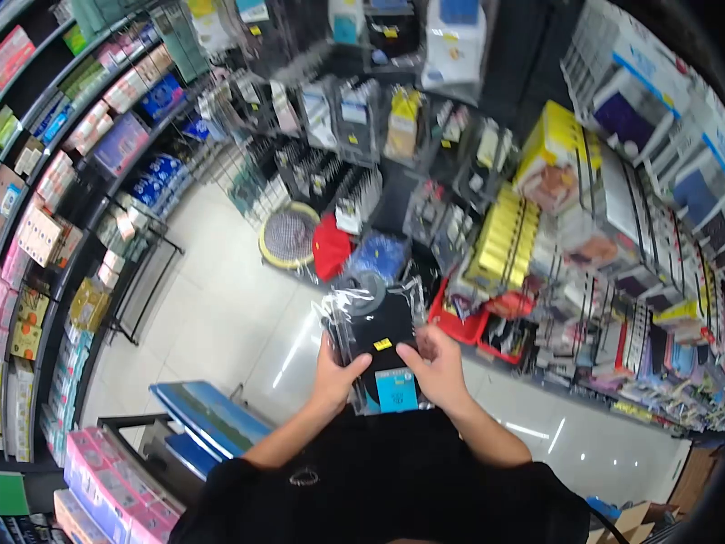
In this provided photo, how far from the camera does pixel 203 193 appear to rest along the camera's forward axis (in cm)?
189.7

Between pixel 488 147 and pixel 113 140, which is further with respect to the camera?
pixel 113 140

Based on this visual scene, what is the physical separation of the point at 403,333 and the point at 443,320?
1.048 m

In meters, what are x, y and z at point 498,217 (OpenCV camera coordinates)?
(0.367, -0.142, 0.676)

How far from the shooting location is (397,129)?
0.640 meters

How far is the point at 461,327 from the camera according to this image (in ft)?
4.301

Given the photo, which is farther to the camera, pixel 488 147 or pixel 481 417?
pixel 488 147

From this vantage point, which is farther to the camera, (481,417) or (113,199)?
(113,199)

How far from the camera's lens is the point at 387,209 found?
119.6 centimetres

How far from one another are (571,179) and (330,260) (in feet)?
3.752

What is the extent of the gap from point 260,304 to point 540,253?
1.489 m

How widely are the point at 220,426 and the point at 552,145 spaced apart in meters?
1.319

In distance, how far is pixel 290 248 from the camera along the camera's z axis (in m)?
1.396

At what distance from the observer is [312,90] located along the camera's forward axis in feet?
1.957

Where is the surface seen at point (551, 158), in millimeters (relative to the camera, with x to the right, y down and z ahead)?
(362, -208, 404)

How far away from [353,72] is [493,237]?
551 millimetres

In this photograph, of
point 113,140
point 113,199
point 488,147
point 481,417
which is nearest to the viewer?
point 481,417

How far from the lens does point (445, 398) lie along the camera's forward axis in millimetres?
341

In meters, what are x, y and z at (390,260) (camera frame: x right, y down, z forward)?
(0.129, -0.053, 1.300)

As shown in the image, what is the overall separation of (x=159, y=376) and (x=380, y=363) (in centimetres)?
173.1

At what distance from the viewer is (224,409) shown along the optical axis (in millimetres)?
1035

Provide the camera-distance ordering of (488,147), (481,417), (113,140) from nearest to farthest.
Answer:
(481,417) → (488,147) → (113,140)

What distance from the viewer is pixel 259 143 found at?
968 mm
